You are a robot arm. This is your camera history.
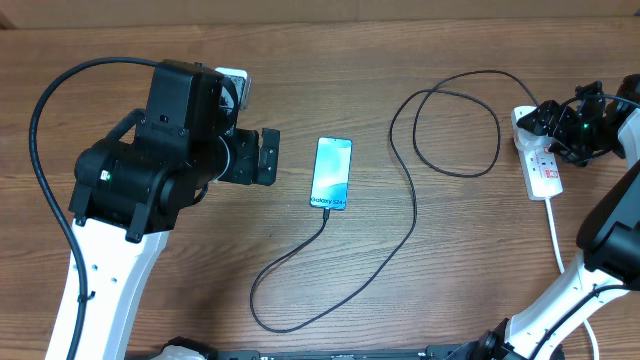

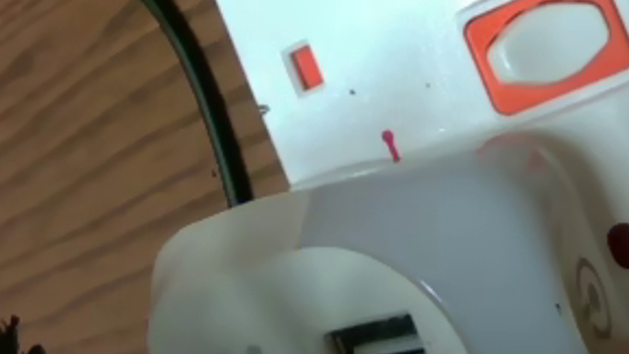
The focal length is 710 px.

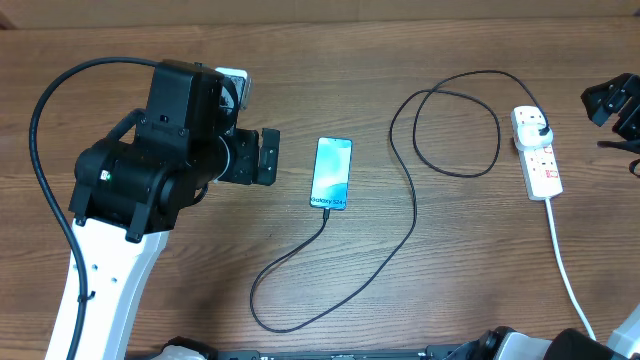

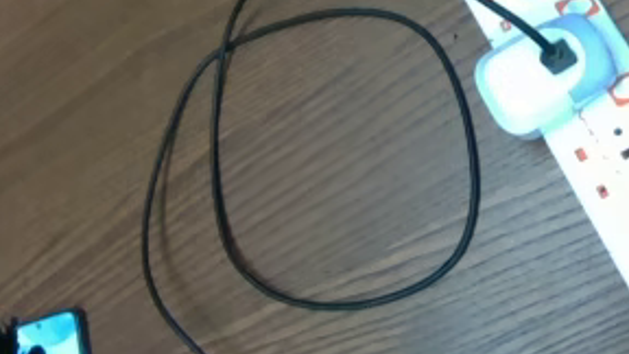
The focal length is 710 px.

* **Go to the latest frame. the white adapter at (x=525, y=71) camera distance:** 36.2 cm
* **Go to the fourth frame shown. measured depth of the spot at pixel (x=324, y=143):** 47.3 cm
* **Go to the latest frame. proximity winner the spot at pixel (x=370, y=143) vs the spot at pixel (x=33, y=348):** The spot at pixel (x=370, y=143)
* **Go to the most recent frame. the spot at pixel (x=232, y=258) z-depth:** 49.2 cm
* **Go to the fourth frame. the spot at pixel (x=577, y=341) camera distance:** 39.2 cm
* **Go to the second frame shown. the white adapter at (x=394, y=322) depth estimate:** 8.3 cm
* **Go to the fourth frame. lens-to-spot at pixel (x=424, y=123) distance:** 44.3 cm
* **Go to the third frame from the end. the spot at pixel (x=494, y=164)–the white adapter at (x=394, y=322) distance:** 2.2 cm
